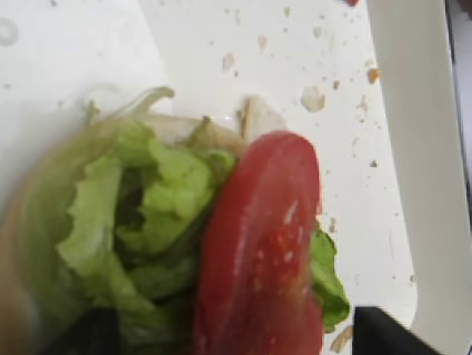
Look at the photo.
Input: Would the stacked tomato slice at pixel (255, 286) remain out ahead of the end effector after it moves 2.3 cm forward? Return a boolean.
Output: False
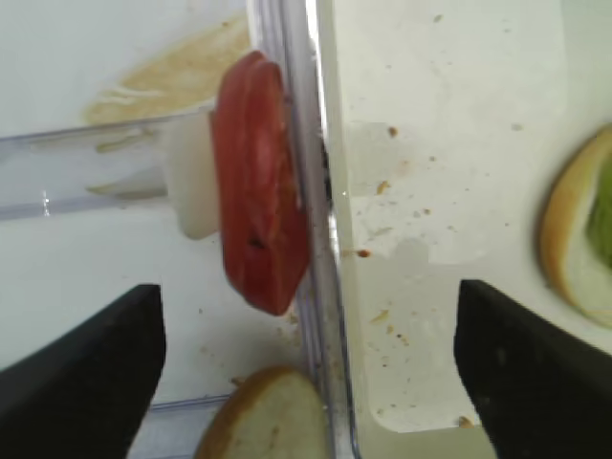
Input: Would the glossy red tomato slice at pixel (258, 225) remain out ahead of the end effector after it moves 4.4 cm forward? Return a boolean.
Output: False
